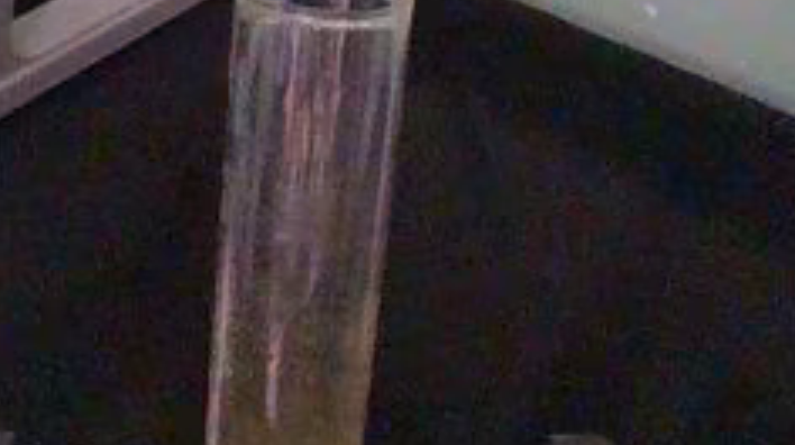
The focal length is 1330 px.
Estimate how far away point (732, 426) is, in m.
0.32
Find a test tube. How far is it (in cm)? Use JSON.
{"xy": [321, 35], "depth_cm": 12.6}
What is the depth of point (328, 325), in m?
0.14
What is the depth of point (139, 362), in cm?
33.4
